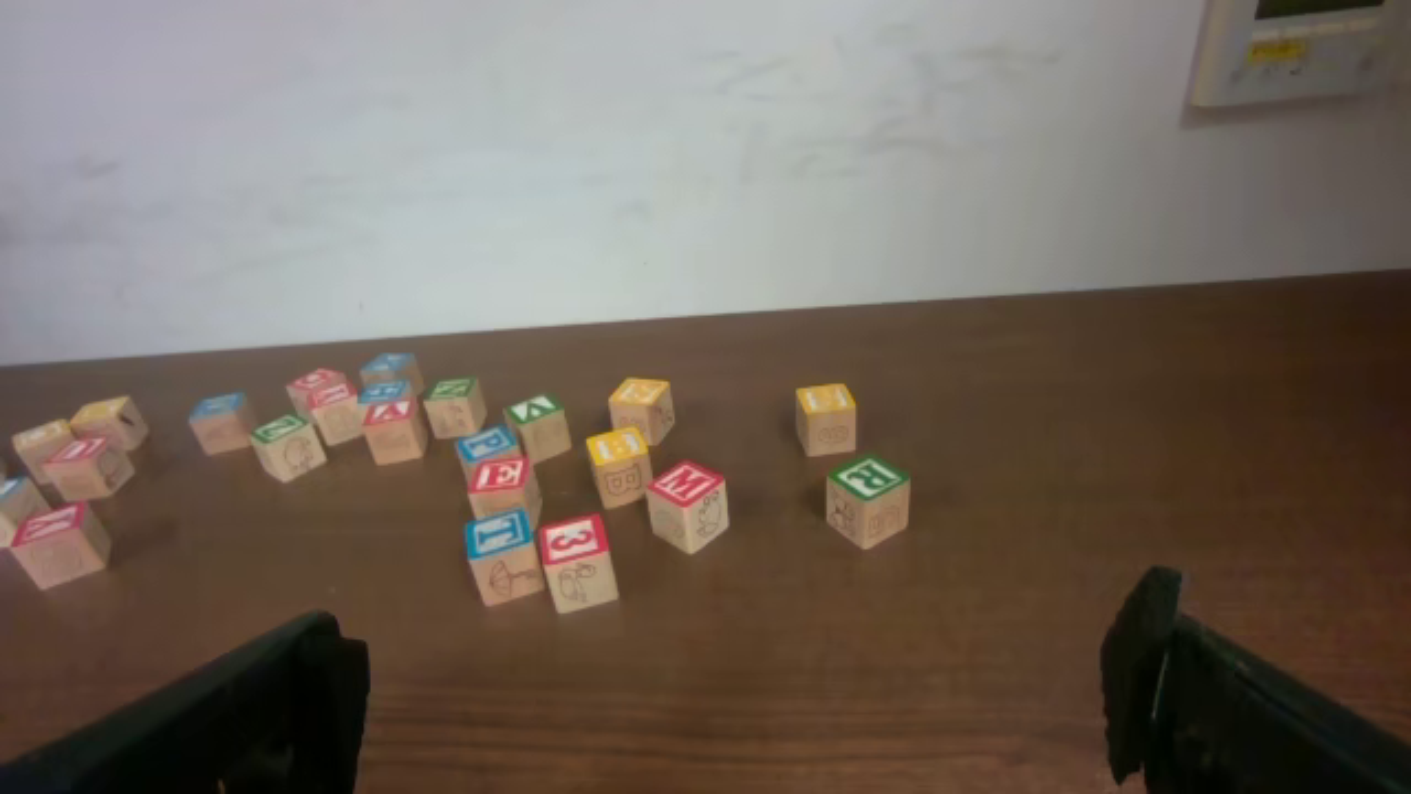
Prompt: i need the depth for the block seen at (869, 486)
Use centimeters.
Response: 34.7

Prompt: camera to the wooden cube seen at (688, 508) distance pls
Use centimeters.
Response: 35.1

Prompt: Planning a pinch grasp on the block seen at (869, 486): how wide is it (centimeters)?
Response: 3.8

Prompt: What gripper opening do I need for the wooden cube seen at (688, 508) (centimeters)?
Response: 4.0

